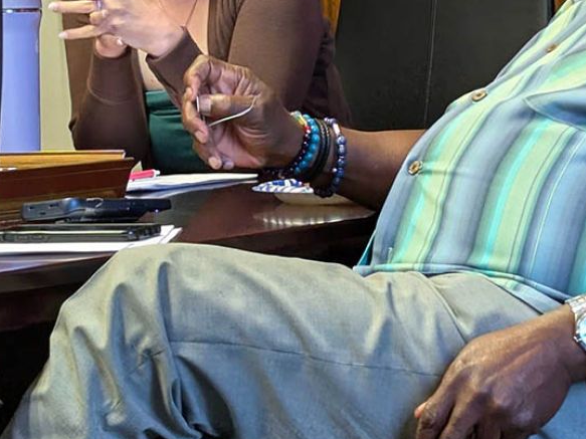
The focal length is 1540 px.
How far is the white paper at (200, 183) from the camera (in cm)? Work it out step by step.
Opposite edges: (126, 187), (256, 182)
Real size across the view ≈ 18.1 cm
Size in the image = √((256 − 126)² + (187 − 182)²) = 130 px
Distance = focal length × real size / size in the image = 1540 × 18.1 / 130 = 214.4 cm
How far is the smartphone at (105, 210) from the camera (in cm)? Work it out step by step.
Opposite edges: (21, 209), (169, 209)
Real size across the view ≈ 16.3 cm
Size in the image = 169 − 21 = 148 px
Distance = focal length × real size / size in the image = 1540 × 16.3 / 148 = 169.6 cm
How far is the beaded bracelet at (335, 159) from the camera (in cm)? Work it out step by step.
Opposite edges: (337, 122), (324, 198)
Real size across the view ≈ 9.5 cm
Size in the image = √((337 − 324)² + (198 − 122)²) = 77 px
Distance = focal length × real size / size in the image = 1540 × 9.5 / 77 = 190.0 cm
